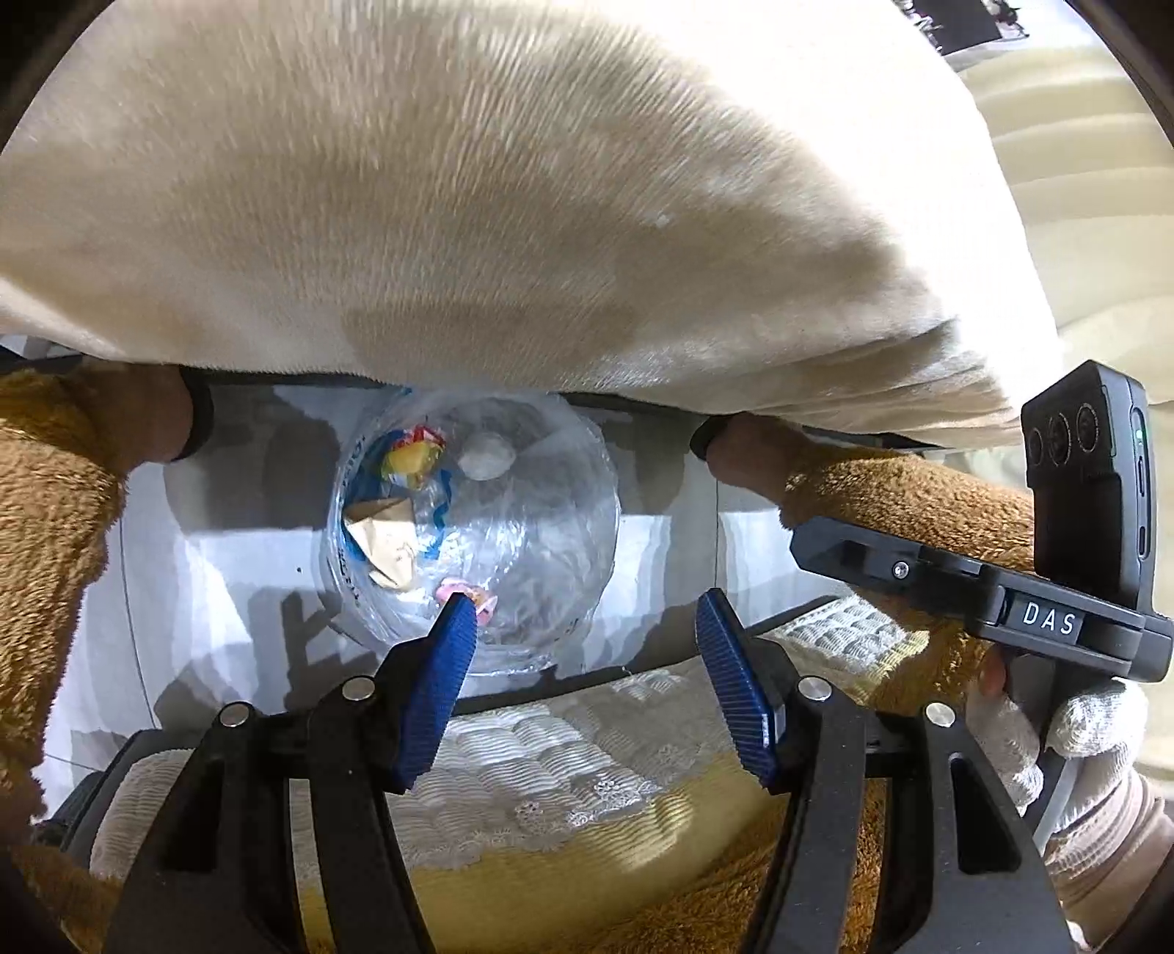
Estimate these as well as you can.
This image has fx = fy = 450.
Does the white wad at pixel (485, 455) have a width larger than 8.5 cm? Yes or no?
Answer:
no
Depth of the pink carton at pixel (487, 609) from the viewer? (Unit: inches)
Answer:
The pink carton at pixel (487, 609) sits about 17.1 in away.
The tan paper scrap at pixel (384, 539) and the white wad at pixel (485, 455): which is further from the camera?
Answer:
It would be the white wad.
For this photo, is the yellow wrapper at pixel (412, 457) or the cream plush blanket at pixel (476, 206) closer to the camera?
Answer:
The cream plush blanket is nearer.
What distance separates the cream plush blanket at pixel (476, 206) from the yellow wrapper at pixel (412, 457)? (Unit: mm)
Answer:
Roughly 388 mm in a straight line.
